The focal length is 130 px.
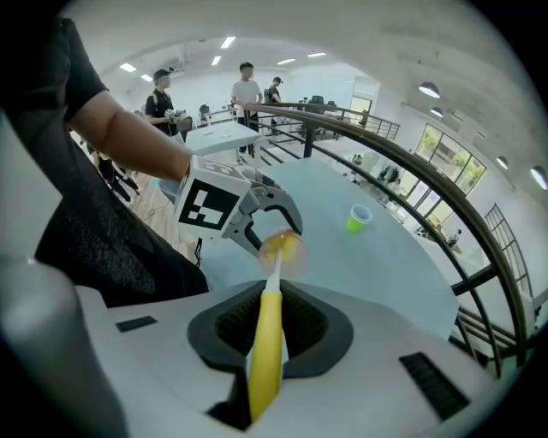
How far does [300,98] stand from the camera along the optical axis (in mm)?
3907

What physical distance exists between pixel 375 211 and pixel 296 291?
0.63 meters

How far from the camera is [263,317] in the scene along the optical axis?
0.07 meters

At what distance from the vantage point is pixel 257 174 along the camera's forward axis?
0.19 m

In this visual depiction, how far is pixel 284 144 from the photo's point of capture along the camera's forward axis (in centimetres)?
266.3

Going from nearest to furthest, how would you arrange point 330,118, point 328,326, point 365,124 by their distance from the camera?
point 328,326, point 330,118, point 365,124

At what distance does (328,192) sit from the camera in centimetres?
57.5

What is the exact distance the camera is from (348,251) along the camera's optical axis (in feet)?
1.28

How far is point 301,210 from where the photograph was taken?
50.1cm

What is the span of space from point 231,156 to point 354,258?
107.64 inches

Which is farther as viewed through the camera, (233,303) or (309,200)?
(309,200)

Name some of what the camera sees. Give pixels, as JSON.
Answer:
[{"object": "brush", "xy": [267, 337]}]

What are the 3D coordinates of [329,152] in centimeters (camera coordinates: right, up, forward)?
(40.5, 45.9, 81.5)

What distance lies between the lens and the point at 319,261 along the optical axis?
1.228 feet

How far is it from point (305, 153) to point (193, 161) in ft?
3.50

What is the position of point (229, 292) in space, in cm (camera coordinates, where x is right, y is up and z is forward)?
(-3.0, -5.2, 7.9)

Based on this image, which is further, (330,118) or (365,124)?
(365,124)

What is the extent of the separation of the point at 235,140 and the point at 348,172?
3.16 metres
